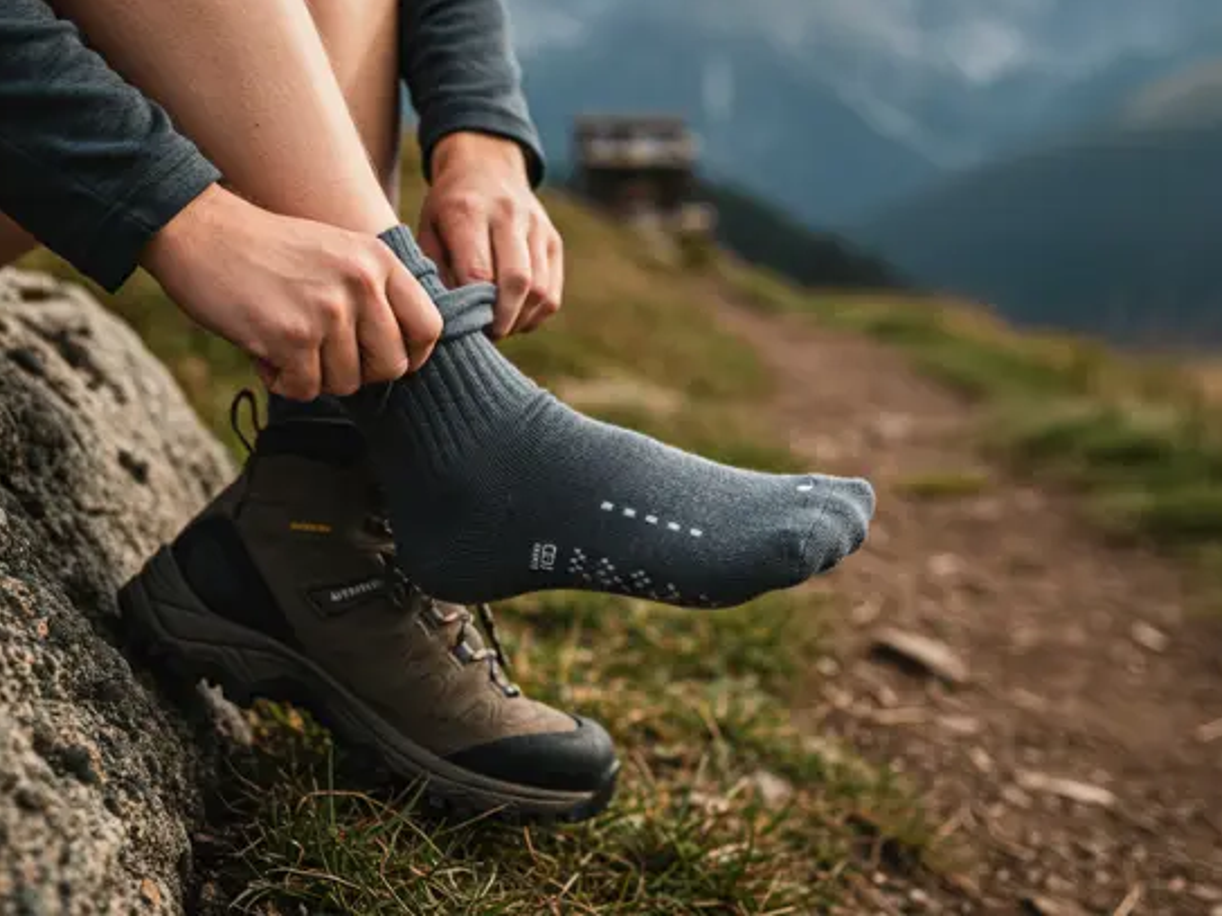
The boot toe cap seen at <547, 759> lies at roughly 88.6 centimetres from the camera.
Relative to the camera, the sleeve cuff seen at <142, 219> sits at a depth of 74.6 centimetres.
The photo places the small stone on trail seen at <921, 653> at a depth of 149.2 centimetres.
The camera sees the hiking boot seen at <354, 638> at a depth of 88.3 centimetres.
The actual distance between the small stone on trail seen at <921, 653> and the grey hiking sock seen at <574, 489> is close to 75.6 centimetres.
Relative to the camera, the spot at pixel <318, 550> sits at a depth of 89.2 centimetres.
The z-distance from the camera to the grey hiking sock seen at <574, 489> is 82.3 centimetres.
